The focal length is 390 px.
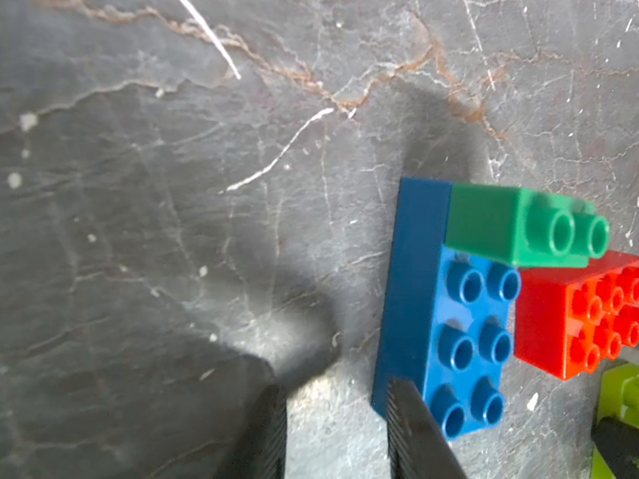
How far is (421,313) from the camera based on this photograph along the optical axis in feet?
0.345

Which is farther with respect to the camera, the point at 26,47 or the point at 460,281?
the point at 460,281

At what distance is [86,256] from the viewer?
3.02 inches

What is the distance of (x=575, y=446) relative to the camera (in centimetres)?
18.8

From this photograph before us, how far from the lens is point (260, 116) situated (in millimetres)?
88

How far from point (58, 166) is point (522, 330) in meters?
0.150

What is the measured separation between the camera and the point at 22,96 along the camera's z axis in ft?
0.220

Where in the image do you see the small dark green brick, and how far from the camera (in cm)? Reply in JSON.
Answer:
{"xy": [505, 222], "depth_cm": 8.8}

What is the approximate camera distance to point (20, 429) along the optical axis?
0.253 feet

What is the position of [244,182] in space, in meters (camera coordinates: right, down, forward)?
(-0.017, -0.013, 0.089)

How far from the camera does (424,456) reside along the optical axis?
0.076m

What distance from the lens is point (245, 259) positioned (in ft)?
0.303

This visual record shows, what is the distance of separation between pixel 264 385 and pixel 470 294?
5.8 centimetres

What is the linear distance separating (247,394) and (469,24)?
11.9 centimetres

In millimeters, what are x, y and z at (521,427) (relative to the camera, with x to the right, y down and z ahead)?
(81, 69, 162)

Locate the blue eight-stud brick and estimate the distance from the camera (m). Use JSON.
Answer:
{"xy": [462, 337], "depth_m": 0.104}

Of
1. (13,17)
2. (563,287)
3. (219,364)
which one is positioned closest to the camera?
(13,17)

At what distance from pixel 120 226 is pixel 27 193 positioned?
0.016 metres
